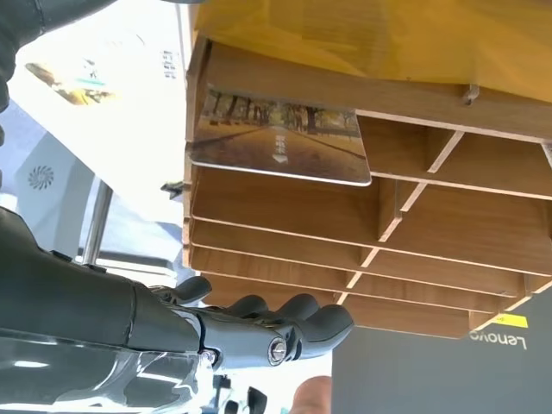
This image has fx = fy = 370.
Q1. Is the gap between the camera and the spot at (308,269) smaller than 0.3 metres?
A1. yes

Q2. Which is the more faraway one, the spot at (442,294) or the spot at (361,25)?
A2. spot at (442,294)

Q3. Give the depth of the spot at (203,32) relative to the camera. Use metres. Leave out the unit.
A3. 0.140

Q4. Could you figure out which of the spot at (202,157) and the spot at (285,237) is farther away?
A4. spot at (285,237)

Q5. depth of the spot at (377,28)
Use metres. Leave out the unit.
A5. 0.144

